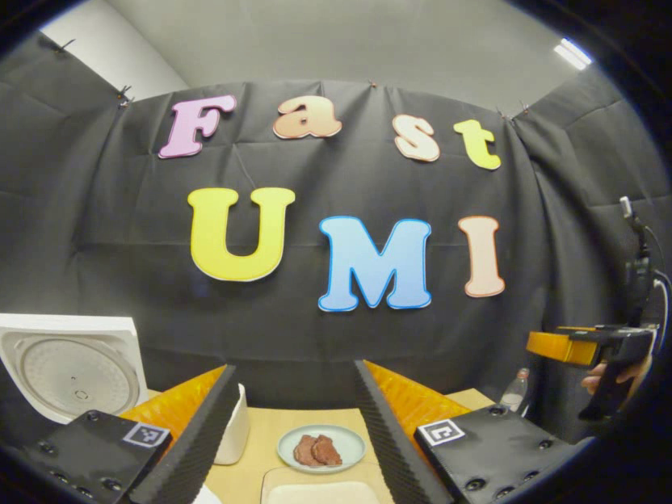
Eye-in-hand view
Input: does the white container at (235, 426) sit further than 90 cm away from the lens
(yes/no)
Output: No
Input: Between point (184, 138) and the light green plate at (321, 448), what's closest to the camera?
Output: The light green plate at (321, 448)
Input: Which one's further back, point (422, 161) or point (192, 281)?
Output: Point (422, 161)
Input: What's the straight distance from the light green plate at (321, 448) over to the white container at (235, 426)?
Output: Approx. 22.0 cm
Input: From this vantage point, how far off is point (270, 371)?
Output: Approx. 73.9 cm
Input: From point (184, 138), how far is point (422, 161)?
Output: Approx. 91.5 cm
Input: Distance of point (270, 371) relative to point (329, 358)?
Output: Approx. 20.0 cm
